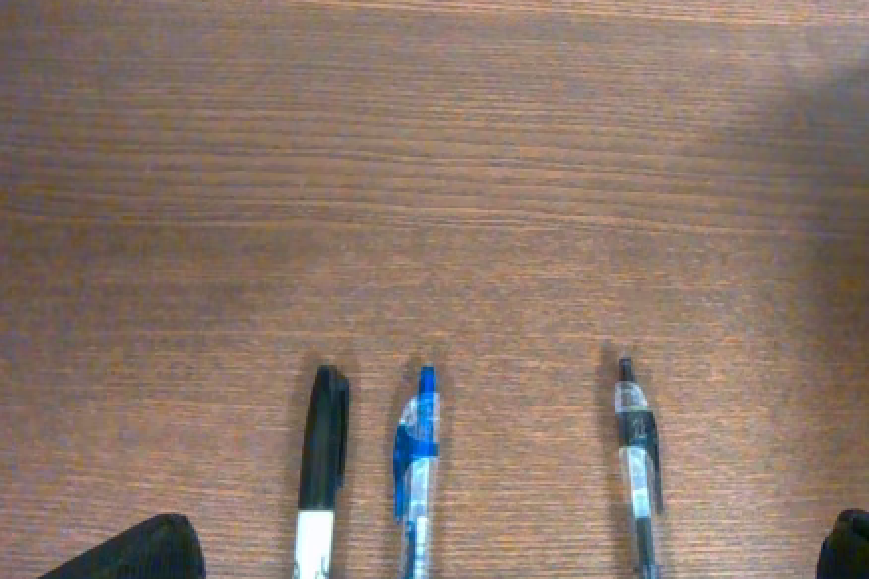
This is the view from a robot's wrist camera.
To approach the blue pen at (415,449) from the side away from the dark slim pen at (635,425), do I come in from the left or right, in the camera view?

left

To guide a person at the camera from the blue pen at (415,449) to the dark slim pen at (635,425), do I say go left or right?

right

If the gripper sweeps from the far right of the camera view to the far left, does it pass the black-capped white marker at (328,405) before or after passing its current position?

after

